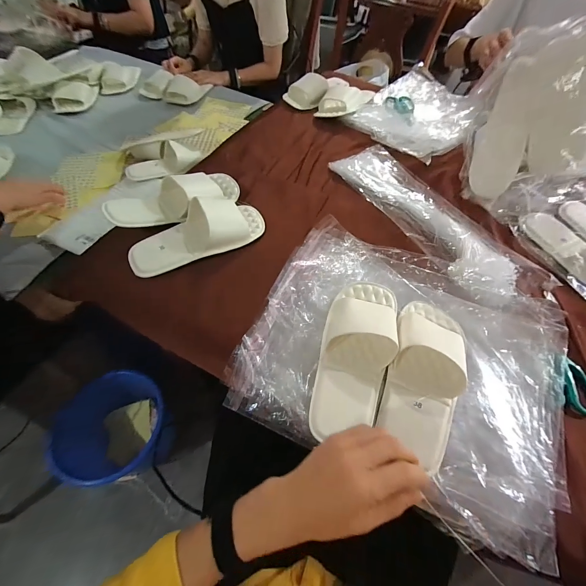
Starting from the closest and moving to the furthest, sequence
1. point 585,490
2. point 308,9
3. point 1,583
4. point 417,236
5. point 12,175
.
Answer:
point 585,490, point 417,236, point 12,175, point 1,583, point 308,9

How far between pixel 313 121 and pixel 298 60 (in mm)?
831

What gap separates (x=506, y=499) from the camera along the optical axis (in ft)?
1.028

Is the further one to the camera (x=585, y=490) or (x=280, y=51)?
(x=280, y=51)

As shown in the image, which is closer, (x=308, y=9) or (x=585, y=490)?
(x=585, y=490)

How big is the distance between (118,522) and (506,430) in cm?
117.8

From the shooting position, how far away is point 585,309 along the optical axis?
457 millimetres

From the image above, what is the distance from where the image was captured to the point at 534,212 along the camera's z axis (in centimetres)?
57.7

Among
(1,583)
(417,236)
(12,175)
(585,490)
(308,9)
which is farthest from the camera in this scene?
(308,9)

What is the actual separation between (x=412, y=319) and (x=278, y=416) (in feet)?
0.755

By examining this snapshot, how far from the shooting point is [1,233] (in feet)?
1.840

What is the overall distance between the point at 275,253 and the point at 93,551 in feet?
3.764

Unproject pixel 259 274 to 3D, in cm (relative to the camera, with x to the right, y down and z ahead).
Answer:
(-5.8, -3.2, 48.9)

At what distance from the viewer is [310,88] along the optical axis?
0.780 m

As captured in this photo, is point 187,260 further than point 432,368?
Yes

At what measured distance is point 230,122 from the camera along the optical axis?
0.926 m

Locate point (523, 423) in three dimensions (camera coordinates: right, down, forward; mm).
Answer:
(289, 164, 355)

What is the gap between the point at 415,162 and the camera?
0.673m

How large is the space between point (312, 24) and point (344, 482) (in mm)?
1659

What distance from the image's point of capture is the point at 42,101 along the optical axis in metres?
0.888

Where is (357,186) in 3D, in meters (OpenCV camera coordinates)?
(0.136, -0.222, 0.593)

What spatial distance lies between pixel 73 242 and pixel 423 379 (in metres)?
0.695

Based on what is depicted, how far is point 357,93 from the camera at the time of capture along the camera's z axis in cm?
74.9
